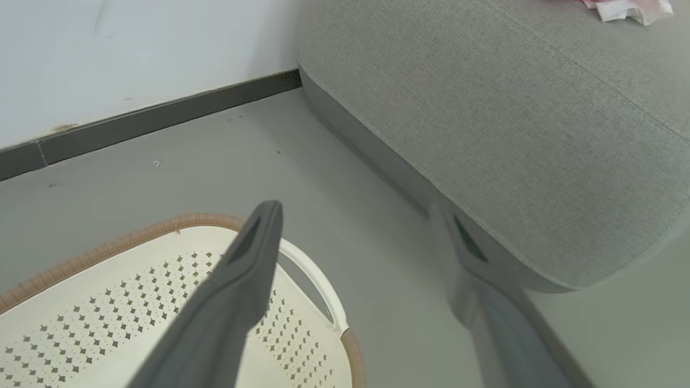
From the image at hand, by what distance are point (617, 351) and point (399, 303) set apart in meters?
0.361

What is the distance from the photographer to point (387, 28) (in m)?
0.447

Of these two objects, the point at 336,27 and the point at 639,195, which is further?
the point at 336,27

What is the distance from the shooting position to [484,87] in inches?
15.64

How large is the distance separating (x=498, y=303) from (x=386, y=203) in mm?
544

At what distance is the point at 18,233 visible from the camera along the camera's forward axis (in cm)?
43.9

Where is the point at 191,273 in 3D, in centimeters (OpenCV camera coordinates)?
(-14.6, 7.5, 37.8)

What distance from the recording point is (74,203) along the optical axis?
1.572 feet

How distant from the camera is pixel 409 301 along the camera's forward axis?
1.694 feet

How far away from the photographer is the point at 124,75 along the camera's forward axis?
48.3 cm

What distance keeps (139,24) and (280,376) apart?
0.428m

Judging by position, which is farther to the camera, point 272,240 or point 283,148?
point 283,148

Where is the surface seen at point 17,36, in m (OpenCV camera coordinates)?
(-0.328, -0.157, 0.370)

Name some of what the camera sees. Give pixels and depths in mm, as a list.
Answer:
- basket [64, 369]: 343 mm
- grey seat [525, 108]: 378 mm
- dark skirting [104, 131]: 523 mm

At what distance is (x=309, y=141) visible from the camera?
658 millimetres

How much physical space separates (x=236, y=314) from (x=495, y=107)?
38.7 centimetres

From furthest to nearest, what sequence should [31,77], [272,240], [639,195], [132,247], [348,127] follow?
[348,127]
[31,77]
[639,195]
[132,247]
[272,240]

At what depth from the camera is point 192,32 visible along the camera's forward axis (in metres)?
0.502
